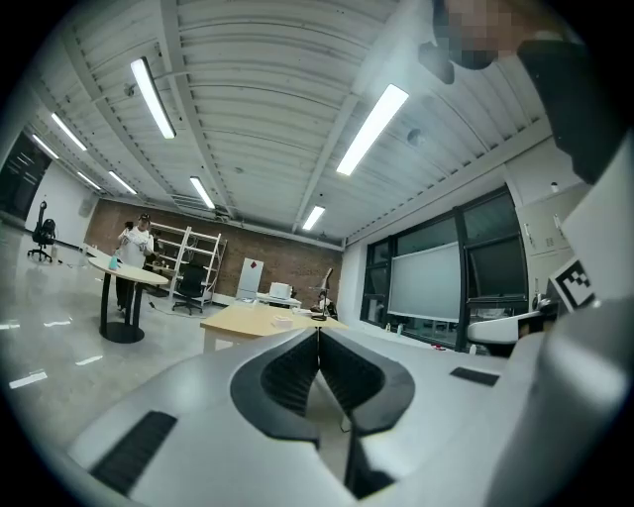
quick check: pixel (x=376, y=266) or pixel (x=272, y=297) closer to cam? Pixel (x=272, y=297)
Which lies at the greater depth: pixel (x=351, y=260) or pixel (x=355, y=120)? Pixel (x=351, y=260)
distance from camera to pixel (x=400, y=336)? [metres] 2.35 metres
